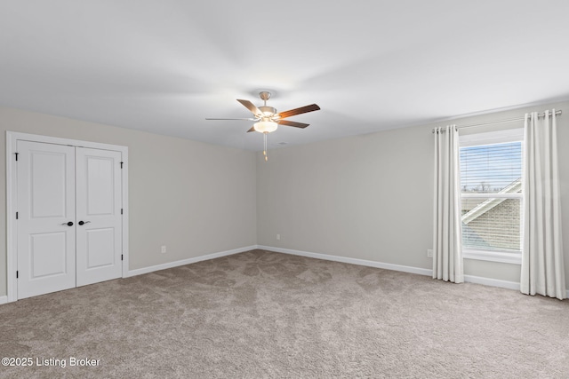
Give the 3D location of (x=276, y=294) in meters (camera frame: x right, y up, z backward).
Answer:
(-0.11, -1.40, -3.90)

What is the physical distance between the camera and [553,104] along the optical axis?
148 inches

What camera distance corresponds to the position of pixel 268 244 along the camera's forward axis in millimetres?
6965

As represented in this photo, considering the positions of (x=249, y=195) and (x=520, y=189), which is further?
(x=249, y=195)

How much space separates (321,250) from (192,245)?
261 centimetres

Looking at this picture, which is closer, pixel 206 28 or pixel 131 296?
pixel 206 28

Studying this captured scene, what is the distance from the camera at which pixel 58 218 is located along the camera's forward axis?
414 cm

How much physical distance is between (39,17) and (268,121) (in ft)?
6.67

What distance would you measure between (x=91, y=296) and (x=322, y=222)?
406 centimetres

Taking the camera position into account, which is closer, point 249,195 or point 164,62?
point 164,62

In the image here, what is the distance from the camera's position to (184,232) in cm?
570

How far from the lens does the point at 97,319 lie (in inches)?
123

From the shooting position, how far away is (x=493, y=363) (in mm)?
2275

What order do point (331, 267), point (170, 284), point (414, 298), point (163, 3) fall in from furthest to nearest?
point (331, 267)
point (170, 284)
point (414, 298)
point (163, 3)

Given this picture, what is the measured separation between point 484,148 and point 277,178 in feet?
13.0

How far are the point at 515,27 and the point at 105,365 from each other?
12.9 feet

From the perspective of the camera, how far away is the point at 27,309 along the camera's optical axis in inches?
135

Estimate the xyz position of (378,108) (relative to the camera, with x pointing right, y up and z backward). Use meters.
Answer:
(1.25, 1.08, -3.91)

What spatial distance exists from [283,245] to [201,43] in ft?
16.7

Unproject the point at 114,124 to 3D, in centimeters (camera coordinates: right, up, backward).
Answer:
(-268, 102, -461)

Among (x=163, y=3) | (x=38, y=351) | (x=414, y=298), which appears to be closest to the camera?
(x=163, y=3)

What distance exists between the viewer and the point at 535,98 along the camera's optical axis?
357cm

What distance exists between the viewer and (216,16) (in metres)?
1.93
